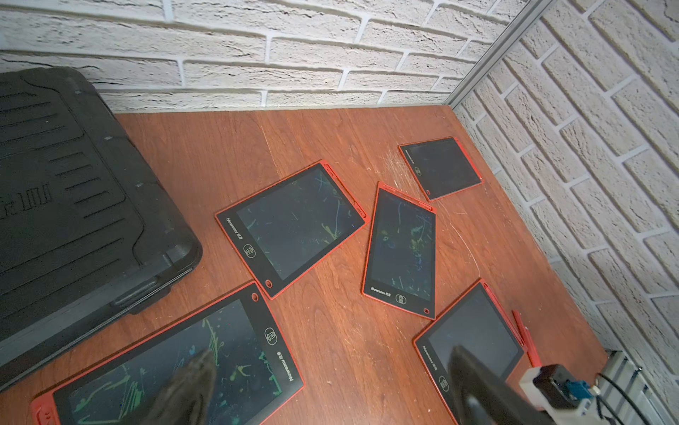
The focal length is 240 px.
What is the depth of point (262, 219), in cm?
37.1
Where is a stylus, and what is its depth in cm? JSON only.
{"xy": [524, 332], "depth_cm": 46.2}
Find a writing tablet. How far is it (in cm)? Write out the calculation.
Position in the image: (284, 227)
Opposite edges: (241, 258), (341, 183)
Size in pixels = √((341 − 241)² + (258 − 183)²) = 125 px
Actual size ≈ 21.6 cm
Distance = focal length × actual size ÷ size in pixels = 240 × 21.6 ÷ 125 = 41.5 cm
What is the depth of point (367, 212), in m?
0.450
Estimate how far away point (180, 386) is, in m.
0.072
